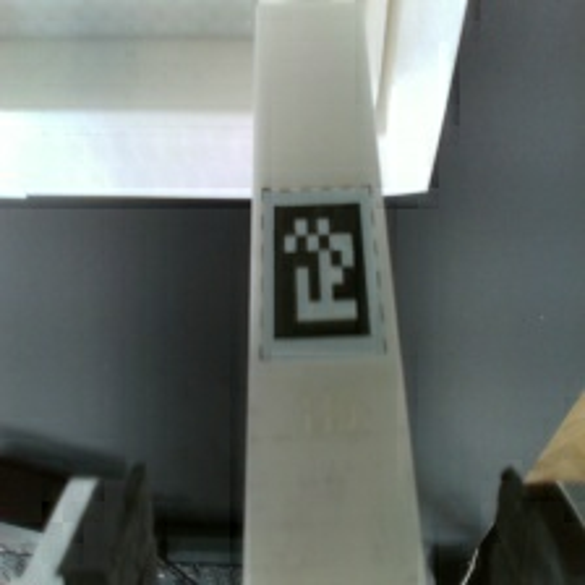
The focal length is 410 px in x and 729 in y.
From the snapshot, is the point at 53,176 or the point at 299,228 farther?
the point at 53,176

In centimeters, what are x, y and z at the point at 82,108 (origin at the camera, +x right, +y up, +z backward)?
(-8.0, 3.8, -15.5)

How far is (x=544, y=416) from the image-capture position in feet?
1.069

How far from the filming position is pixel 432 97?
14.7cm

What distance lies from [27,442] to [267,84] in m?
0.372

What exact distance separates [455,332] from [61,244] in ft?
0.809

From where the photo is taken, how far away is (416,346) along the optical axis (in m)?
0.283

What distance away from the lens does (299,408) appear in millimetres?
79

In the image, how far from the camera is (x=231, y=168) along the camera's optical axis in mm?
166

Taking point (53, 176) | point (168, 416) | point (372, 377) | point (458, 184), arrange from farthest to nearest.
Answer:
point (168, 416), point (458, 184), point (53, 176), point (372, 377)

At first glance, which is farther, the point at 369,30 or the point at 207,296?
the point at 207,296

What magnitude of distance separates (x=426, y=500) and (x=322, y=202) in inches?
14.53

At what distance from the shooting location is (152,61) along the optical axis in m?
0.163

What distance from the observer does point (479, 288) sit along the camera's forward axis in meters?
0.251

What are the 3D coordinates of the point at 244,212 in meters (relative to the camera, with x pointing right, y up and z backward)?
(-0.029, 0.023, -0.225)

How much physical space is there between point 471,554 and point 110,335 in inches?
16.98

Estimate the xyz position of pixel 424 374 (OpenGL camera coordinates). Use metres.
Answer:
(0.093, -0.036, -0.300)

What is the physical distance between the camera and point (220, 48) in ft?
0.543

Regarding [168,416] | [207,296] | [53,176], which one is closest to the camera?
[53,176]

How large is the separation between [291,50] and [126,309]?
19.7cm

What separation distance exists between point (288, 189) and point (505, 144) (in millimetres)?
146

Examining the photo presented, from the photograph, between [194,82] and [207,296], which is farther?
[207,296]

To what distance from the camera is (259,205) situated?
0.095 m
